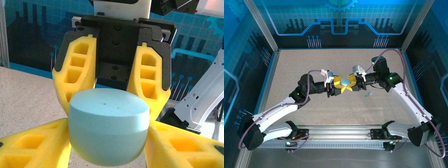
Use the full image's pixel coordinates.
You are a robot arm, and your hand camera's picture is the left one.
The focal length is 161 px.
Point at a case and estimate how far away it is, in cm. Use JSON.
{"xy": [107, 131], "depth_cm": 6.4}
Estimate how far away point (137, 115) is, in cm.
6.8
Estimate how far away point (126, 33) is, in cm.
14.2
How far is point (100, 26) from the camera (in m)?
0.141
